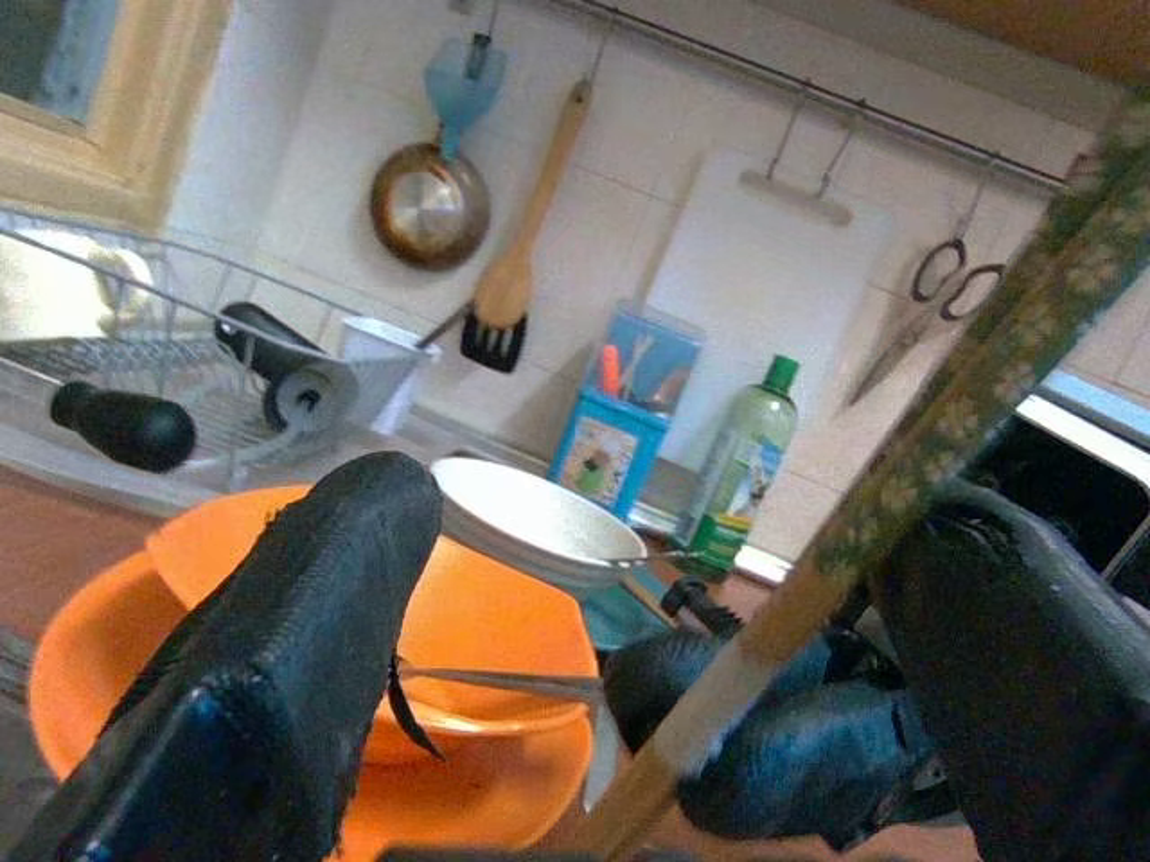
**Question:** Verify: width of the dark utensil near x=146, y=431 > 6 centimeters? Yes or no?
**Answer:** No

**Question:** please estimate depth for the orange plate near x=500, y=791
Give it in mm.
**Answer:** 296 millimeters

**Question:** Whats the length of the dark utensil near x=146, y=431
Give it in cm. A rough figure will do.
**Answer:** 8 centimeters

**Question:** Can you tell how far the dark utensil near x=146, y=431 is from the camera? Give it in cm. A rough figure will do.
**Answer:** 41 centimeters

